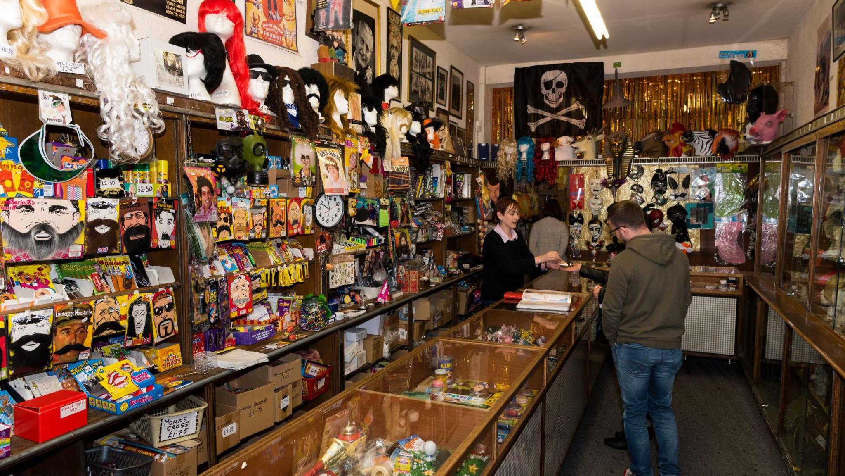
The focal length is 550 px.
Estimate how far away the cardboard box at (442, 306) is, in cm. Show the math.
Opposite edges: (441, 290), (441, 326)
True span: about 36.0 cm
Span in pixels = 326 - 290 = 36 px
Distance = focal length * true span / span in pixels = 550 * 36.0 / 36 = 550.0 cm
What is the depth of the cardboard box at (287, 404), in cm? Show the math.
Opposite edges: (299, 380), (275, 422)
True span: about 28.2 cm
Span in pixels = sqrt((299 - 275)^2 + (422 - 380)^2) = 48 px
Distance = focal length * true span / span in pixels = 550 * 28.2 / 48 = 323.1 cm
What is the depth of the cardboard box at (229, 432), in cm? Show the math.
Opposite edges: (219, 403), (221, 453)
True span: about 25.9 cm
Span in pixels = sqrt((221 - 219)^2 + (453 - 403)^2) = 50 px
Distance = focal length * true span / span in pixels = 550 * 25.9 / 50 = 284.9 cm
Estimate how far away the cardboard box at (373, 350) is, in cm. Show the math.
Opposite edges: (372, 334), (372, 363)
True span: about 21.7 cm
Span in pixels = 363 - 334 = 29 px
Distance = focal length * true span / span in pixels = 550 * 21.7 / 29 = 411.6 cm
